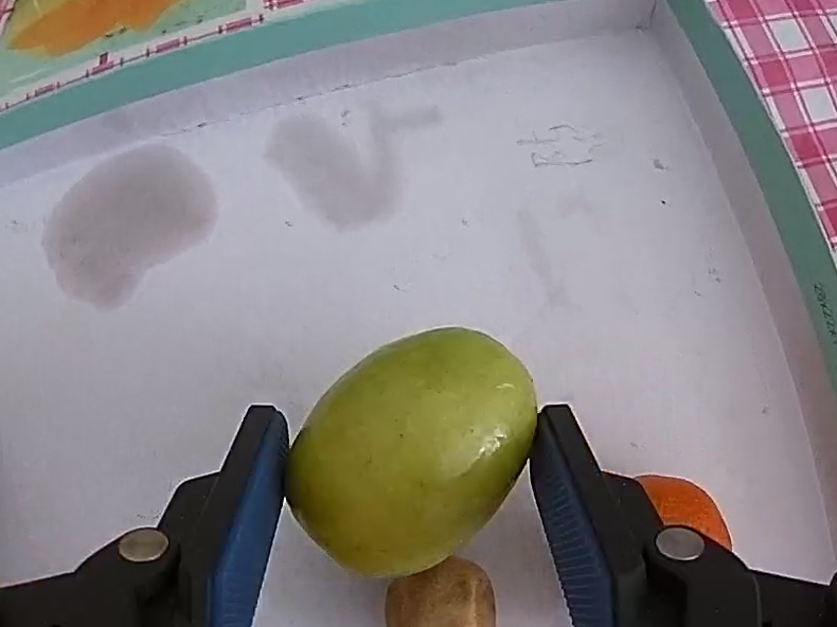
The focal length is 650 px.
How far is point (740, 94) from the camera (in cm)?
15.1
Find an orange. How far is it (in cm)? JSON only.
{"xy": [684, 505], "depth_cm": 11.4}
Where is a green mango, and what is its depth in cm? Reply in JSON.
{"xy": [414, 443], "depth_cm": 10.4}
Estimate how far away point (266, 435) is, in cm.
10.8
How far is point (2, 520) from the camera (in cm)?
15.2
